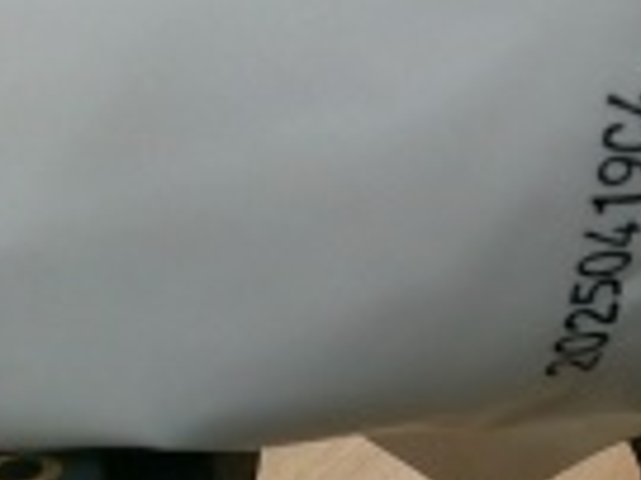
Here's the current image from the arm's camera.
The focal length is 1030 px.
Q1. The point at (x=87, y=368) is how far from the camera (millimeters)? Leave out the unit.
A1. 64

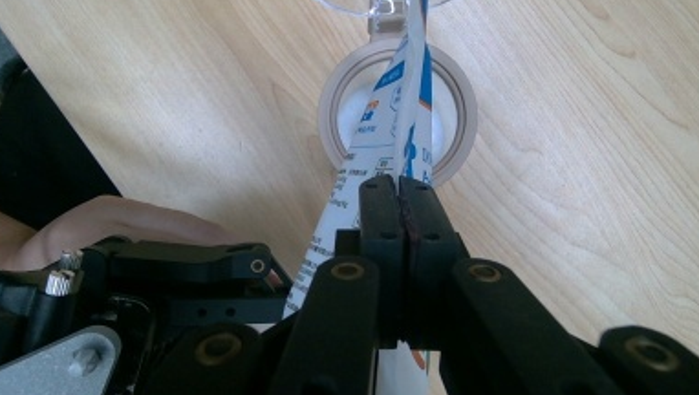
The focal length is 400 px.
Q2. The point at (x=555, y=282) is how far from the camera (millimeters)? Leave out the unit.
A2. 285

